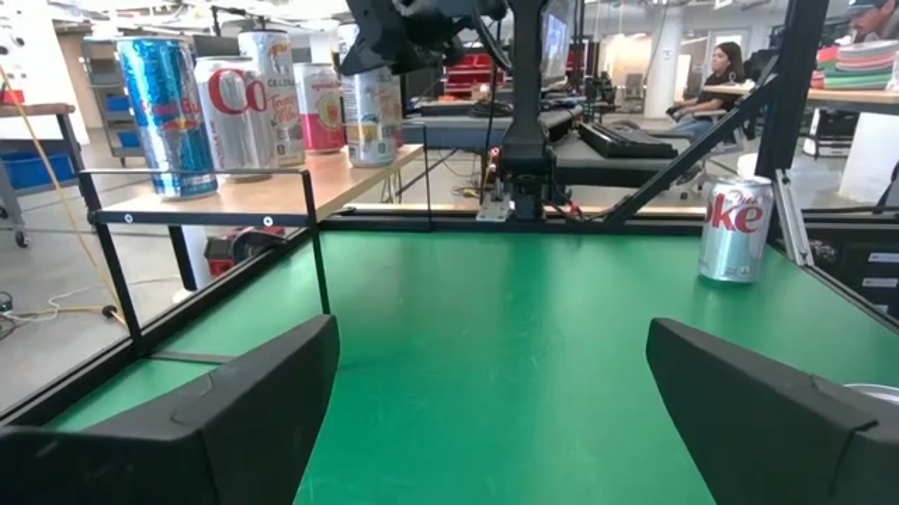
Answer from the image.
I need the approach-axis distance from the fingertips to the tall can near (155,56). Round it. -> 30 cm
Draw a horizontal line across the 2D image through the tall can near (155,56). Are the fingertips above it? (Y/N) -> N
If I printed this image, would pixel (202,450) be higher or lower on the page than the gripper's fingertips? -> lower
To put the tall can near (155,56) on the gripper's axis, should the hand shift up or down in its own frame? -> up
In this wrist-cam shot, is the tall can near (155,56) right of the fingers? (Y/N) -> N
